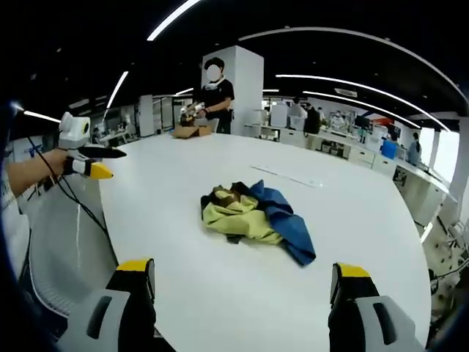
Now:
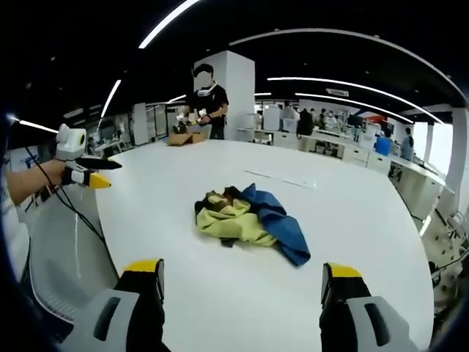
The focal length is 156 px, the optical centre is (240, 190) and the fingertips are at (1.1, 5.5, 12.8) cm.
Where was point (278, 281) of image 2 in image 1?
[283, 280]
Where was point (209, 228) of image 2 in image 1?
[215, 223]
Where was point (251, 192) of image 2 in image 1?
[259, 188]
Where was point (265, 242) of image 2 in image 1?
[272, 240]
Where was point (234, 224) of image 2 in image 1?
[241, 220]
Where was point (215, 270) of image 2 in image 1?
[220, 266]
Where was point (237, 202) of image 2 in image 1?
[245, 198]
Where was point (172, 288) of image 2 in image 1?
[174, 284]
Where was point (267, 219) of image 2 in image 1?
[274, 217]
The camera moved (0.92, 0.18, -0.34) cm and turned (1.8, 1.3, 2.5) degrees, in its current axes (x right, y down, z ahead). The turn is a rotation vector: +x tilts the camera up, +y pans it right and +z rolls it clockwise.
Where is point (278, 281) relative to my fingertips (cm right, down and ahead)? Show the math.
In image 1: (283, 280)
Lens distortion: too large to triangulate
Depth by eye ≈ 20.5 cm
Right of the camera ≈ 5.8 cm
Down from the camera ≈ 14.2 cm
Offset = (right, down, depth) − fingertips = (5.8, 14.2, 20.5) − (1.1, 5.5, 12.8) = (4.7, 8.7, 7.7) cm
Is that point where the fingertips would close? no
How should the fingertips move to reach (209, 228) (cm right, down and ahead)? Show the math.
In image 1: (215, 223)
Lens distortion: small
With the camera's turn undone = (215, 223) rotated by (-1.8, -1.3, -2.5) degrees = (213, 229)
Disparity in x = 213 − 209 = 4 px, too small to triangulate
Depth by eye ≈ 30.2 cm
Right of the camera ≈ -6.3 cm
Down from the camera ≈ 7.7 cm
Offset = (right, down, depth) − fingertips = (-6.3, 7.7, 30.2) − (1.1, 5.5, 12.8) = (-7.4, 2.2, 17.4) cm
Is that point where the fingertips would close? no
